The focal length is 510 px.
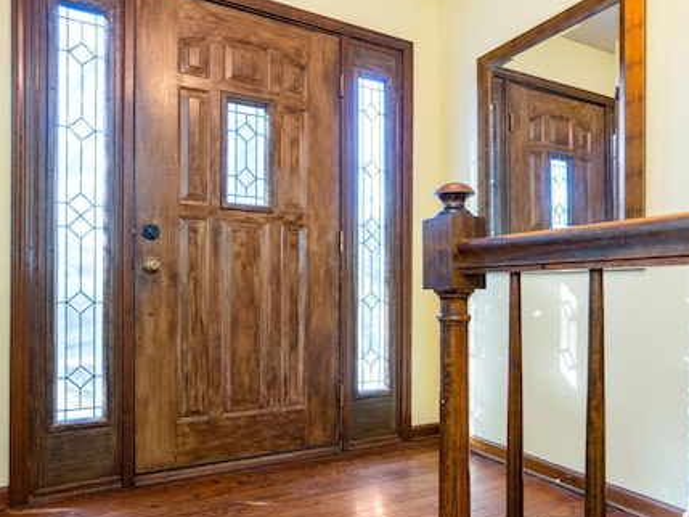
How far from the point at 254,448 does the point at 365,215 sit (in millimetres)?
1233

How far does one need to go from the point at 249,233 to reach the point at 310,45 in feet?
3.14

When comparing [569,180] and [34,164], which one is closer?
[34,164]

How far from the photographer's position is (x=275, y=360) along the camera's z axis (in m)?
2.32

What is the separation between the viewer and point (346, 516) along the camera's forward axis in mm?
1761

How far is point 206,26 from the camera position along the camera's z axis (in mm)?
2216

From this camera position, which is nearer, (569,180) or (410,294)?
(569,180)

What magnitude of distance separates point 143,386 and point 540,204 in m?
1.87

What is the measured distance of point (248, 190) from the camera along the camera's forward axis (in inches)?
90.3

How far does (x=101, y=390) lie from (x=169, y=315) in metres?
0.39

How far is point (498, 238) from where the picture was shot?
3.10 ft

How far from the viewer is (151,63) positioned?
2096mm

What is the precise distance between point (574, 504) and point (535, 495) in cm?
14

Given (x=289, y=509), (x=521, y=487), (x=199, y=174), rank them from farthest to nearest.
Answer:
1. (x=199, y=174)
2. (x=289, y=509)
3. (x=521, y=487)

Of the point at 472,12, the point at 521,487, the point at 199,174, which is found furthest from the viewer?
the point at 472,12

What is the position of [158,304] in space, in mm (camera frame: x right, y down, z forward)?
(-773, 190, 2075)

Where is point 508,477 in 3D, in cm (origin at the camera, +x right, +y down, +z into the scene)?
(29, 40, 93)

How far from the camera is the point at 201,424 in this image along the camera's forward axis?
2.13 metres

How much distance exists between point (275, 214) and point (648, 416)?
166 cm

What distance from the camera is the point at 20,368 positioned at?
180cm

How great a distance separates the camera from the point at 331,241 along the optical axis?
8.15ft

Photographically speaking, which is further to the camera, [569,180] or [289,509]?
[569,180]

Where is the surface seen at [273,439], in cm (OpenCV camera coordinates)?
(-33, 83, 229)
